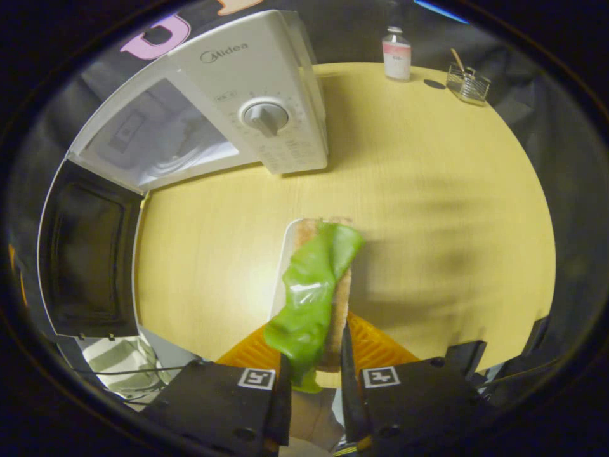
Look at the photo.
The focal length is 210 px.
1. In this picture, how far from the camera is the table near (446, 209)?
around 217 mm
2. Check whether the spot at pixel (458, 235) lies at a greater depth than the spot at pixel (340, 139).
no
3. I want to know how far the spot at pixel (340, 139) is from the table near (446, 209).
around 195 mm
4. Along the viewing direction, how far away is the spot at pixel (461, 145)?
around 232 mm
